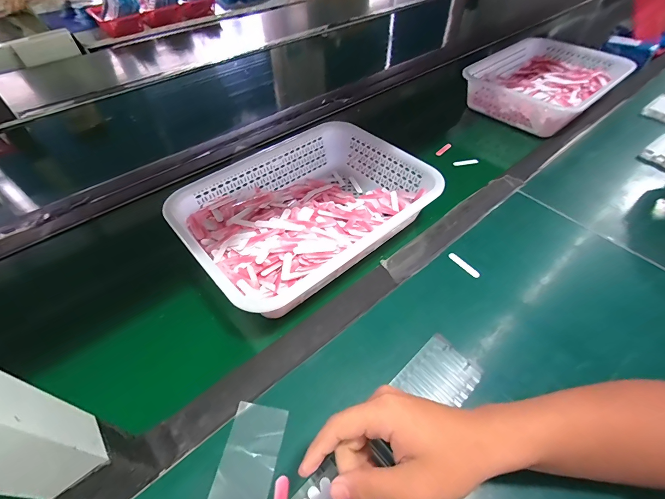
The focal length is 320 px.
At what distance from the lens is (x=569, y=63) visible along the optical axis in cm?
83.5

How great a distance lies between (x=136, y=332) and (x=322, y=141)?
0.429 metres

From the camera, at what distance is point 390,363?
0.390m

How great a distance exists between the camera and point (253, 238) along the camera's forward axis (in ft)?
1.451

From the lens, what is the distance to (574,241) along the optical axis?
514mm

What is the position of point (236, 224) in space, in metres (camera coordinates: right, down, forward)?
(-0.137, -0.036, 0.462)

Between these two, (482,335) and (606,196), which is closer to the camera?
(482,335)

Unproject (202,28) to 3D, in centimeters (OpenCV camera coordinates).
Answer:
(-56.7, -96.5, 141.5)

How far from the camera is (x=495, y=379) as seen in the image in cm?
36.9

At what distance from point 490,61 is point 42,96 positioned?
2.162 m

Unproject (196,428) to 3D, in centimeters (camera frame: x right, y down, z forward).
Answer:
(-14.4, 19.0, 34.3)

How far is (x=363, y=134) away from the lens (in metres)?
0.585

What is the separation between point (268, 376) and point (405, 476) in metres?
0.199

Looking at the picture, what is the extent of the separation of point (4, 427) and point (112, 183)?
0.566 m

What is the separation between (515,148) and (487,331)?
55.7 centimetres

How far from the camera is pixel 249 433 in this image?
0.338 m

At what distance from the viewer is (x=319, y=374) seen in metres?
0.379

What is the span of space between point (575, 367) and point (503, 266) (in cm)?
15.5

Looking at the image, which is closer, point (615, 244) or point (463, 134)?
point (615, 244)

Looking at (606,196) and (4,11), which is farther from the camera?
(4,11)

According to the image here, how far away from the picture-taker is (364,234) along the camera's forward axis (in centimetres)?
47.6

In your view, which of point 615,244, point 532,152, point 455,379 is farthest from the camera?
point 532,152

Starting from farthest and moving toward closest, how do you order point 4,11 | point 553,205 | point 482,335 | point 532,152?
point 4,11 → point 532,152 → point 553,205 → point 482,335
